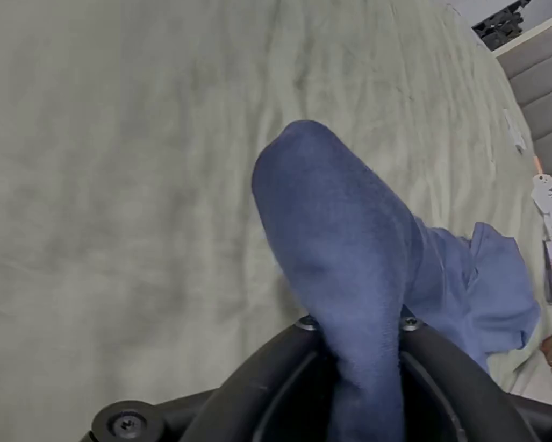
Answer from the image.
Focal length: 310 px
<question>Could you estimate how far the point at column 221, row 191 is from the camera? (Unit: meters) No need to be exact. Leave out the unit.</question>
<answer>0.17</answer>
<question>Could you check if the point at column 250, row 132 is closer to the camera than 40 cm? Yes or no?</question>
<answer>Yes.</answer>
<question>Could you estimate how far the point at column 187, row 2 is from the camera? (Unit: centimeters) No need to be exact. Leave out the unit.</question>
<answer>18</answer>
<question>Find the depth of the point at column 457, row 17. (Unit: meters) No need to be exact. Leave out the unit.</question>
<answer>0.75</answer>
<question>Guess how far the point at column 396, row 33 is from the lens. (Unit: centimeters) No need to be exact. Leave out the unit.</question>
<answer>38</answer>
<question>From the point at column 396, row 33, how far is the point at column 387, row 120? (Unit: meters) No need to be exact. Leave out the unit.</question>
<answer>0.21</answer>
